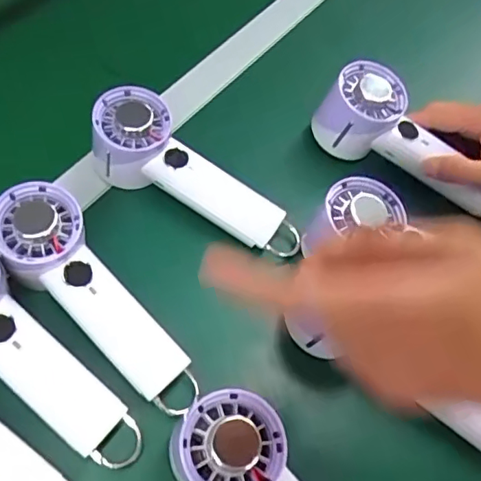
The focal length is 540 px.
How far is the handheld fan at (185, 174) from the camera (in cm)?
46.5
